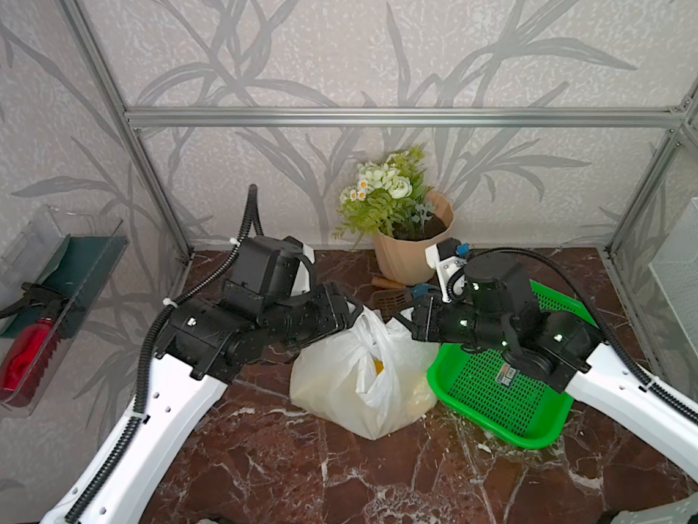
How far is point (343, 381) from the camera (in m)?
0.791
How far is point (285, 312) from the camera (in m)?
0.537
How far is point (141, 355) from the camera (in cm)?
42.6
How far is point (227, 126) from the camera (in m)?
1.000
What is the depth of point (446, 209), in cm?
109.1
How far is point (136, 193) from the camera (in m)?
1.040
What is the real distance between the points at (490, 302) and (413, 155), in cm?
54.1
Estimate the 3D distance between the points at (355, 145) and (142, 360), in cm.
74.8
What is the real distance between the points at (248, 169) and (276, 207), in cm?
12.7
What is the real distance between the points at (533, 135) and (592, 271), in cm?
40.4
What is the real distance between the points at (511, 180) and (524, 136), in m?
0.123
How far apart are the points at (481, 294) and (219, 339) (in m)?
0.290
